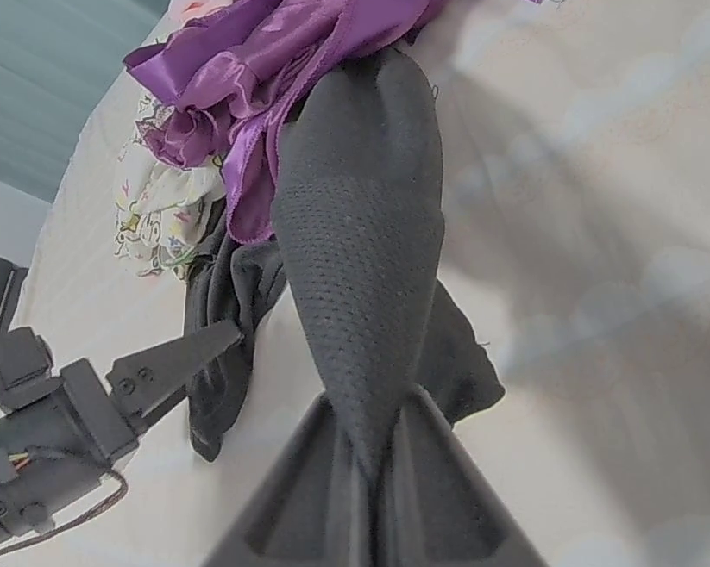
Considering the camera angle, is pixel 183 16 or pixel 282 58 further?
pixel 183 16

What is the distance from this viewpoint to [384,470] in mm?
78

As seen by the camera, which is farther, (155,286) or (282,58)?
(155,286)

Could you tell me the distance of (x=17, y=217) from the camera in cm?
236.3

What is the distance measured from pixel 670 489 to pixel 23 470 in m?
0.261

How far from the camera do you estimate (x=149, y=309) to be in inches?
16.56

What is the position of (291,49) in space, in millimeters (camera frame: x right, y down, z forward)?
(-35, -122, 213)

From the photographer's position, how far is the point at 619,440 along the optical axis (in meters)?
0.130

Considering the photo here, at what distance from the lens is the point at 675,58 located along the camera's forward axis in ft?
0.437

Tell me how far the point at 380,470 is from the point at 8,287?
2954 mm

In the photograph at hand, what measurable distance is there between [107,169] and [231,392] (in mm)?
761

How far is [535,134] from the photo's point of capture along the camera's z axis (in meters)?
0.175

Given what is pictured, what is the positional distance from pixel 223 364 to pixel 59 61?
2.065 meters

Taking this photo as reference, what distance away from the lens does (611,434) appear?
132mm

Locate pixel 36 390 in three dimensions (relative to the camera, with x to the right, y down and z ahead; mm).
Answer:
(-161, 64, 207)

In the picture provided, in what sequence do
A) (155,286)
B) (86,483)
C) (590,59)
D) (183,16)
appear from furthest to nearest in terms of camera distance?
(155,286)
(183,16)
(86,483)
(590,59)

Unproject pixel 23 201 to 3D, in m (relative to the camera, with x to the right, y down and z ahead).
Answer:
(-2.089, -0.400, 2.407)

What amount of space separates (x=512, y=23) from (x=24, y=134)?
8.780ft

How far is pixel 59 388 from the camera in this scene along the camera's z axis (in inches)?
8.40

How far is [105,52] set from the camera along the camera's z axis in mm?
1579

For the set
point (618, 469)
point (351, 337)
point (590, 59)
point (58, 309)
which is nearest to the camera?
point (351, 337)

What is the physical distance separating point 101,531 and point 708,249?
49.5 centimetres

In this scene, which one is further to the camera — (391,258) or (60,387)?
(60,387)
